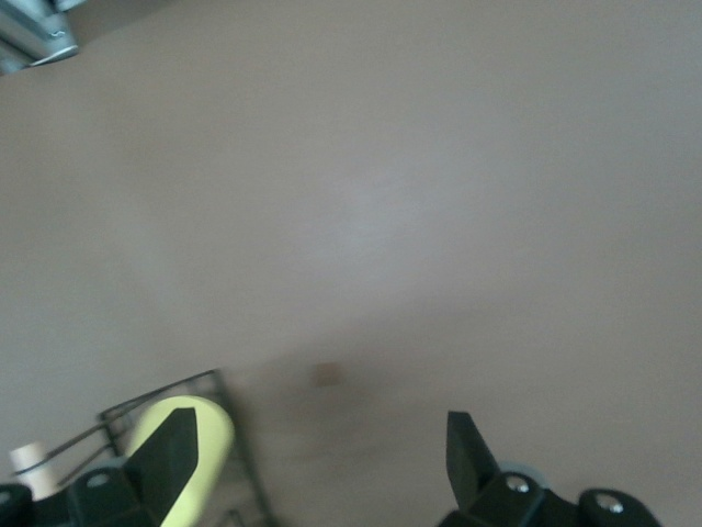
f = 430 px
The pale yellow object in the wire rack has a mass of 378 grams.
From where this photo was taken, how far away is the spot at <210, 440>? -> 342 millimeters.
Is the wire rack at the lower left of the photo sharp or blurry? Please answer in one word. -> Blurry
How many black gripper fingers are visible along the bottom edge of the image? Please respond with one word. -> Two
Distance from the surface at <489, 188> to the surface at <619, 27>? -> 206 millimeters.
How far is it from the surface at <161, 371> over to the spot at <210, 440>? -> 133 millimeters.
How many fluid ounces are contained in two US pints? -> Two US pints contain 32 US fluid ounces.
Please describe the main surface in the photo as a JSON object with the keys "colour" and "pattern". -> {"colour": "grey", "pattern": "plain"}
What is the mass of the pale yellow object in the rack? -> The pale yellow object has a mass of 378 grams.
